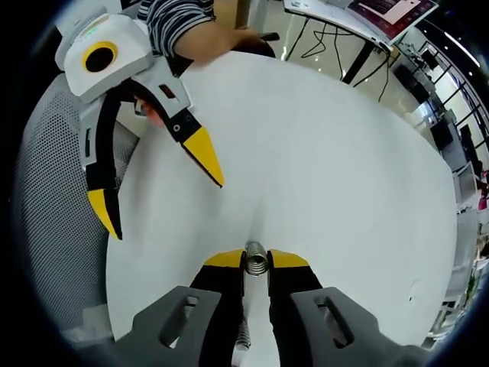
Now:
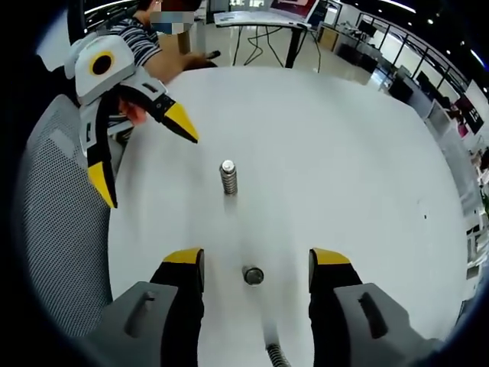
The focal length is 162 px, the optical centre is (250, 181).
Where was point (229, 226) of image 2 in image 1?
hidden
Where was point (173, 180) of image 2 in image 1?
[184, 209]
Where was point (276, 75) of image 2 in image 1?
[337, 91]
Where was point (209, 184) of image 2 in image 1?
[225, 229]
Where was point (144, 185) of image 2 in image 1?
[151, 200]
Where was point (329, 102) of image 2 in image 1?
[383, 148]
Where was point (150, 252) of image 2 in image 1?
[150, 275]
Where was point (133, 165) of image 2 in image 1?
[143, 168]
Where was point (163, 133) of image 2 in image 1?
hidden
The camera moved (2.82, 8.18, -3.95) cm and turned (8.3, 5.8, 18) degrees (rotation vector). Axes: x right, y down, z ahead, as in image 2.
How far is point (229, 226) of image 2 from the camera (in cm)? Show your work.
In image 1: hidden, so can't triangulate
Estimated depth ≈ 17.7 cm
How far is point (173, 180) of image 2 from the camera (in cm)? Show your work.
In image 1: (184, 209)
Lens distortion: too large to triangulate
Estimated depth ≈ 20.0 cm
